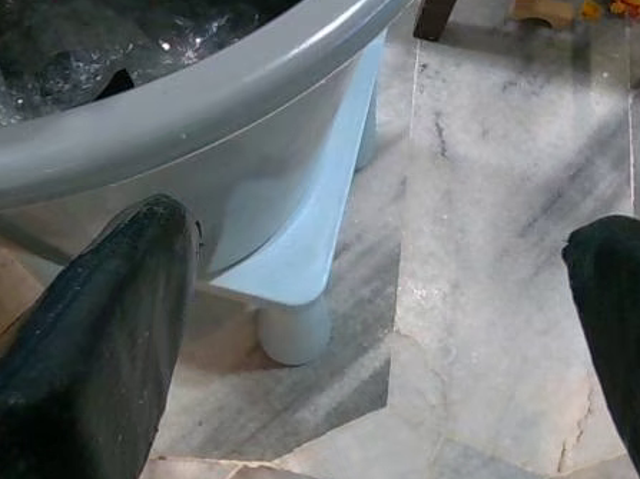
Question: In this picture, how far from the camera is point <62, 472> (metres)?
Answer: 0.062

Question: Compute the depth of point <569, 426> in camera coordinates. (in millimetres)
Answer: 621

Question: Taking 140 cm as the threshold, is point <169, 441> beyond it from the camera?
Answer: No

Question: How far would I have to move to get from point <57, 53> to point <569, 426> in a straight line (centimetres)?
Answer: 62.8

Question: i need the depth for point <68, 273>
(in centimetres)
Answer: 7.4

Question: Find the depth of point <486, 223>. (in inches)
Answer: 26.6

